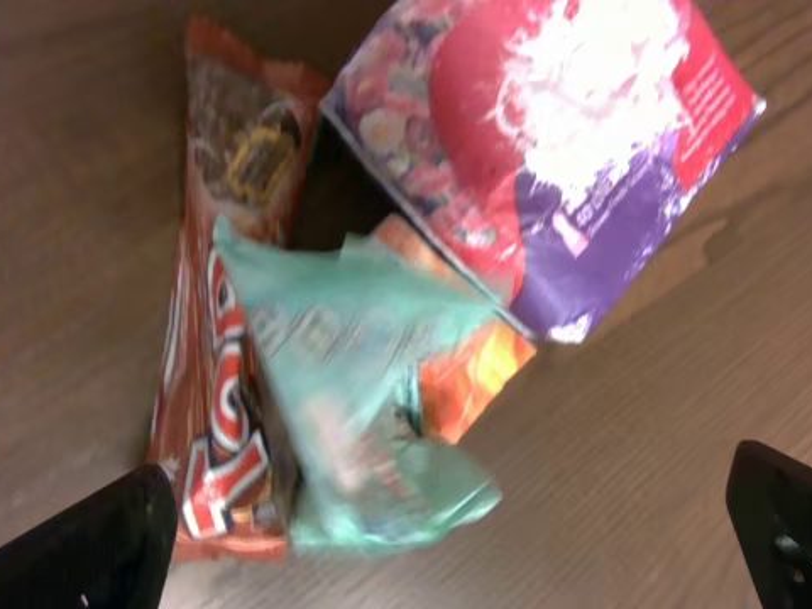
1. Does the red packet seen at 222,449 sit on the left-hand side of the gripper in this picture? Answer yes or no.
yes
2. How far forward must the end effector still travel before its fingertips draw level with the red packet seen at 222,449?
5.5 cm
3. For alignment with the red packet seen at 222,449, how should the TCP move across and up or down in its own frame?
left by 6.3 cm and down by 3.4 cm
